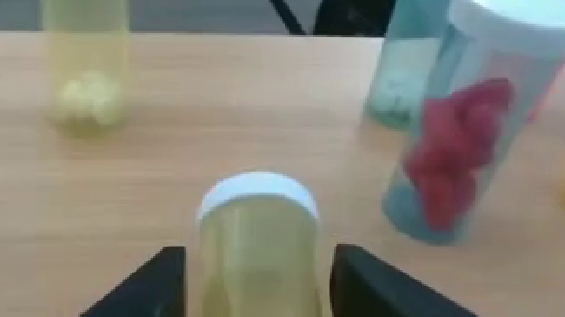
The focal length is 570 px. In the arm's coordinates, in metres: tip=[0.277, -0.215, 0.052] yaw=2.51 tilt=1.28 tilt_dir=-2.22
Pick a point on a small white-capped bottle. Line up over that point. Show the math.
Small white-capped bottle: at (258, 314)
Going straight down, the gripper lands at: (261, 269)
Offset right in the image: about -0.002 m
Offset up in the image: about -0.014 m
Image right, in the arm's axes = (cos(yaw), sin(yaw)) = (cos(2.51), sin(2.51)) = (-0.807, 0.590)
Image up, in the arm's axes = (-sin(yaw), cos(yaw)) = (-0.590, -0.807)
Move = offset right * image right + offset up * image up = -0.002 * (-0.807, 0.590) + (-0.014) * (-0.590, -0.807) = (0.010, 0.010) m
Target = tip + move = (0.277, -0.215) + (0.010, 0.010) = (0.287, -0.205) m
Distance to move = sqrt(0.010^2 + 0.010^2) = 0.014 m
Lined up already (within 0.02 m)? 0.014 < 0.02, so yes
